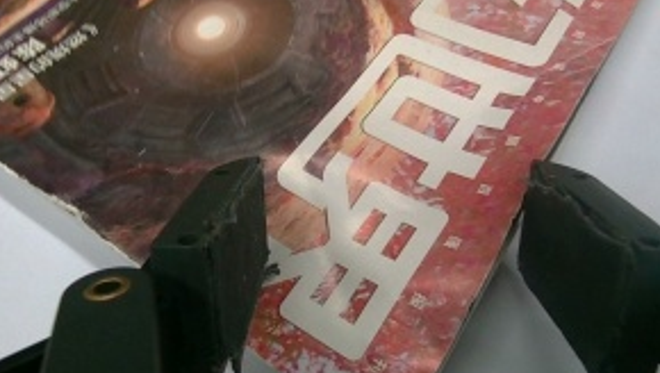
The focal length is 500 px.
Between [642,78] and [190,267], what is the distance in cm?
12.8

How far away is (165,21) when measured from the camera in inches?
5.73

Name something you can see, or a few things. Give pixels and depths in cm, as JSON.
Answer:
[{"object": "magazine", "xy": [217, 55], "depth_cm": 13.4}]

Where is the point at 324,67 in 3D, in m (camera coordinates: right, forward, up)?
(-0.001, 0.126, 0.030)

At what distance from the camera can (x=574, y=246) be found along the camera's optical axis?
7.5cm

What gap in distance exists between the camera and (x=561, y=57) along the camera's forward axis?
0.394 ft

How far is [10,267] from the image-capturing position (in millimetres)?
125

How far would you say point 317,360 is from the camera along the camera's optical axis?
0.086 m

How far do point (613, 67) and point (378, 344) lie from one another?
10.1cm

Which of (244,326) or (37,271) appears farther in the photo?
(37,271)

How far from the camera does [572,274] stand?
76 millimetres

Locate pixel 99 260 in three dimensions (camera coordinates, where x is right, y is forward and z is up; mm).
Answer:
(-51, 113, -17)

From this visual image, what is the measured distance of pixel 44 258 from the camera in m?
0.125

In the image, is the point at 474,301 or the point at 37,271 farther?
the point at 37,271

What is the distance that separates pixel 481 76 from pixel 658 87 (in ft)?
0.172

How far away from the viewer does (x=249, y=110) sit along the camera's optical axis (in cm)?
12.0

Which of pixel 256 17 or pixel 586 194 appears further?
pixel 256 17
